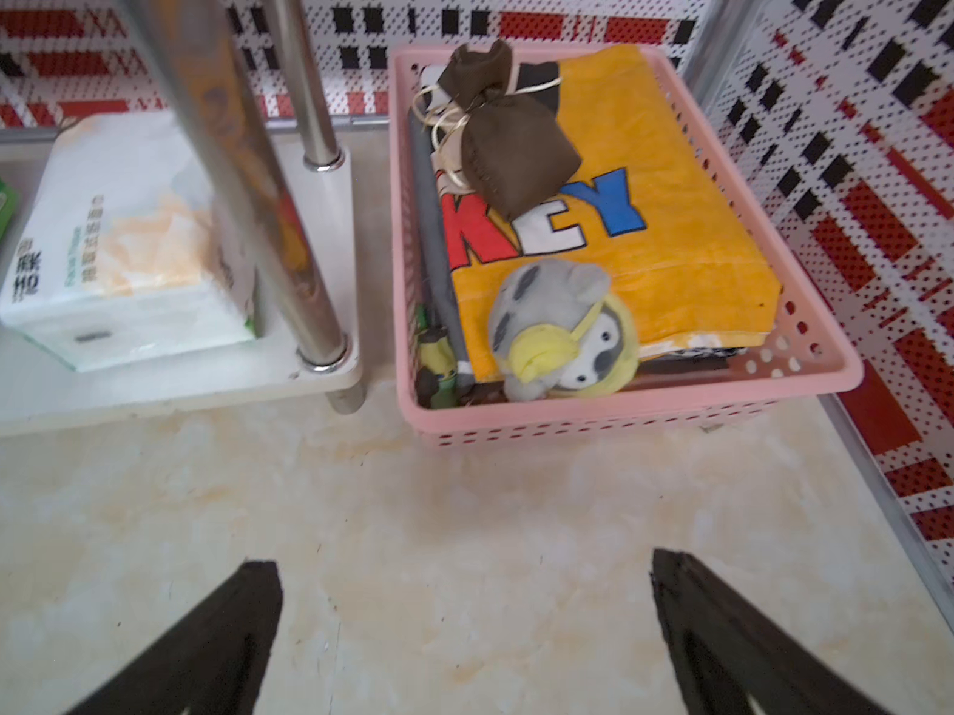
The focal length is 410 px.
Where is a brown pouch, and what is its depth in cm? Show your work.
Position in the image: (518, 155)
Opposite edges: (460, 151), (537, 101)
Apparent span = √((537 − 460)² + (151 − 101)²) = 92 px
Real span ≈ 6.2 cm
Distance from the camera = focal length × real span / apparent span = 410 × 6.2 / 92 = 27.6 cm
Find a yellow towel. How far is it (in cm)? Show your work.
Position in the image: (644, 218)
Opposite edges: (446, 232), (718, 190)
Apparent span = √((718 − 446)² + (232 − 190)²) = 275 px
Real span ≈ 20.1 cm
Distance from the camera = focal length × real span / apparent span = 410 × 20.1 / 275 = 30.0 cm
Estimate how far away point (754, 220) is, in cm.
28.9
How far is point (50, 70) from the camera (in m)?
0.425
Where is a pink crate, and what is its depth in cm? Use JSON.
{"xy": [806, 359], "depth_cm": 25.5}
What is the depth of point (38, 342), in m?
0.193
